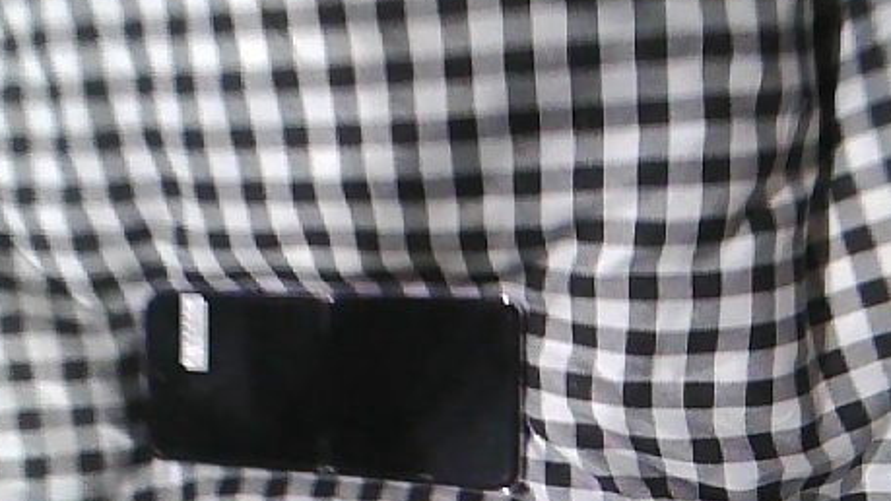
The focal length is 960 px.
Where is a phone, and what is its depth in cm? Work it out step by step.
Location: (334, 383)
Opposite edges: (329, 470), (339, 299)
Size in pixels = √((339 − 329)² + (470 − 299)²) = 171 px
Physical size ≈ 6.9 cm
Depth = focal length × physical size ÷ size in pixels = 960 × 6.9 ÷ 171 = 38.7 cm
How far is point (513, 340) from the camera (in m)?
0.362
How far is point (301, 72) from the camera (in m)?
0.341
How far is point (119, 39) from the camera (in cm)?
36.2
